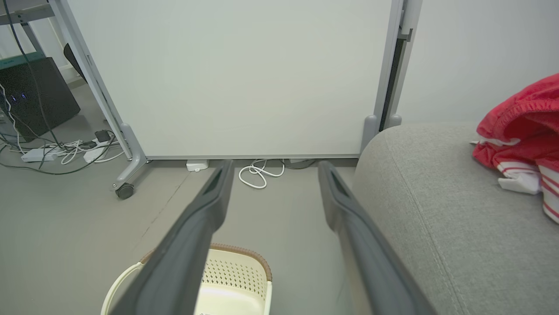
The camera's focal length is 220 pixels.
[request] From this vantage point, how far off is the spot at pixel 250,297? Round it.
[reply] roughly 0.49 metres
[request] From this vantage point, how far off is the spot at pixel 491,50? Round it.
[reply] roughly 0.57 metres
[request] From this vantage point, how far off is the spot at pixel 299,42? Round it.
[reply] roughly 0.62 metres
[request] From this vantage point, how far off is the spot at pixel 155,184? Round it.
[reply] roughly 0.89 metres
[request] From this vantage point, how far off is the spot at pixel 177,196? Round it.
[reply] roughly 0.82 metres
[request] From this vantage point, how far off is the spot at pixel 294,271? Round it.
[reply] roughly 0.55 metres
